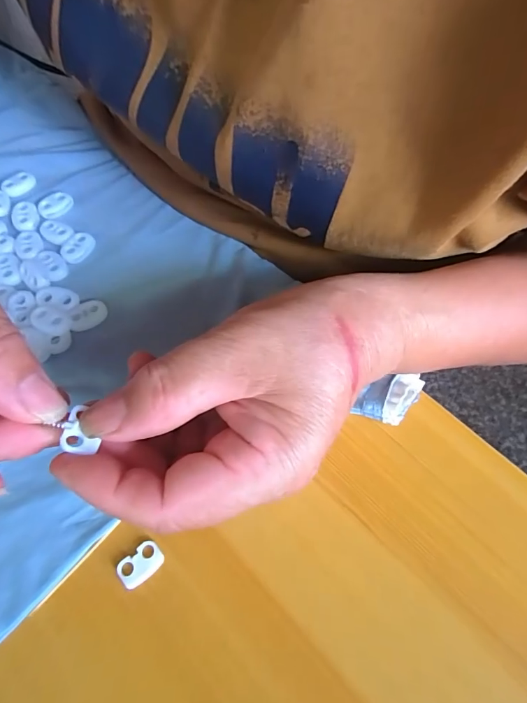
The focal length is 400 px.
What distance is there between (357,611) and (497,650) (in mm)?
54

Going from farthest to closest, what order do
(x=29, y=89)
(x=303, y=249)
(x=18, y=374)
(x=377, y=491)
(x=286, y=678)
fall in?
1. (x=29, y=89)
2. (x=303, y=249)
3. (x=377, y=491)
4. (x=286, y=678)
5. (x=18, y=374)

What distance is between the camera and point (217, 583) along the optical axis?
15.9 cm

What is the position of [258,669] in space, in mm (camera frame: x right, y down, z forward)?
(-2, 122, 145)

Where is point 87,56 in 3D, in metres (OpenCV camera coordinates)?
(-0.082, -0.136, 0.192)

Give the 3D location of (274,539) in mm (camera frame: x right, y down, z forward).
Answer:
(5, 81, 167)

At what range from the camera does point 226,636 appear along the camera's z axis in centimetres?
15.0

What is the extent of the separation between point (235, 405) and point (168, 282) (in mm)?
127

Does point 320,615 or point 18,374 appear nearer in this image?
point 18,374

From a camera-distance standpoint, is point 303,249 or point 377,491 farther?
point 303,249

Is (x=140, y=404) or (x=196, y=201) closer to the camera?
(x=140, y=404)

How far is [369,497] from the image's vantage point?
0.176 m

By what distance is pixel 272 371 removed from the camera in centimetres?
12.7

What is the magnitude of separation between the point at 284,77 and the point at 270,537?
0.570 ft

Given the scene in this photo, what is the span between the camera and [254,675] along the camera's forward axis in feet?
0.472

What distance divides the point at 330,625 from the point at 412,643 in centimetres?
3.2

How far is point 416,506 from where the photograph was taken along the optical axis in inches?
6.88

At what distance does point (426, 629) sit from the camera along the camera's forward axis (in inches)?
5.96

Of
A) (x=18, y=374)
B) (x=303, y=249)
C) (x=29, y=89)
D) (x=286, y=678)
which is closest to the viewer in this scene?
(x=18, y=374)

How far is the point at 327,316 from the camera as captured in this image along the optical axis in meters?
0.137

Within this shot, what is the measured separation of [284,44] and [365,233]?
0.074 m

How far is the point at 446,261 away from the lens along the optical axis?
203 mm

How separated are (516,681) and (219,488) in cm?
13.9
